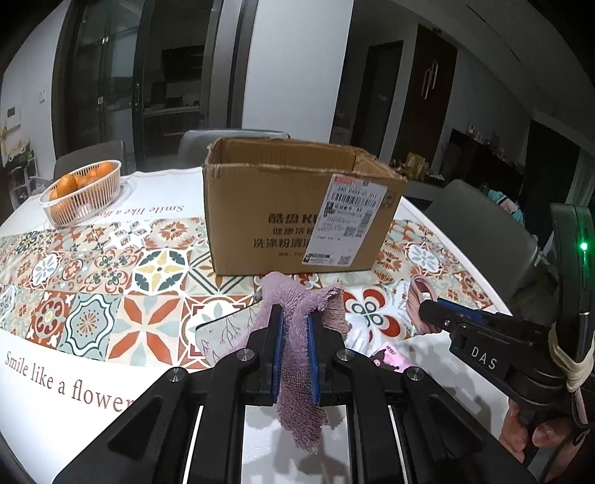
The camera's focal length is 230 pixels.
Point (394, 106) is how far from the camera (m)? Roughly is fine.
around 2.12 m
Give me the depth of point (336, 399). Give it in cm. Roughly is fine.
around 7 cm
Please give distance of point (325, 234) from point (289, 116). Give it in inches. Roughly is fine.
around 51 in
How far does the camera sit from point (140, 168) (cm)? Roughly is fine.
around 131 cm
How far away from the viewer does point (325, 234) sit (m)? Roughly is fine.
around 0.27 m
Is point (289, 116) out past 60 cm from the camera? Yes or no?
yes
